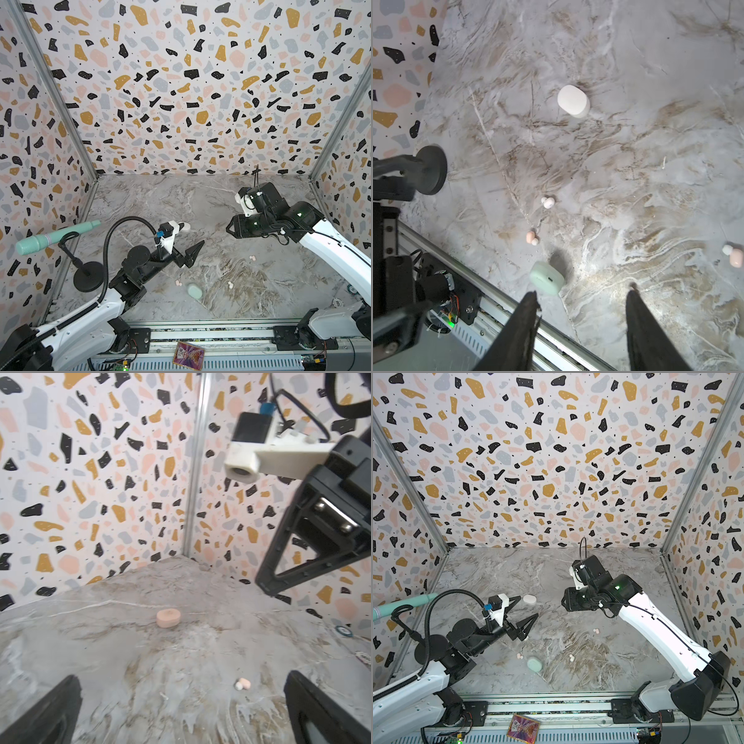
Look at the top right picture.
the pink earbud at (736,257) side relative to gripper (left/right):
right
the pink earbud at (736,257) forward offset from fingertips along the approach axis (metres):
0.13
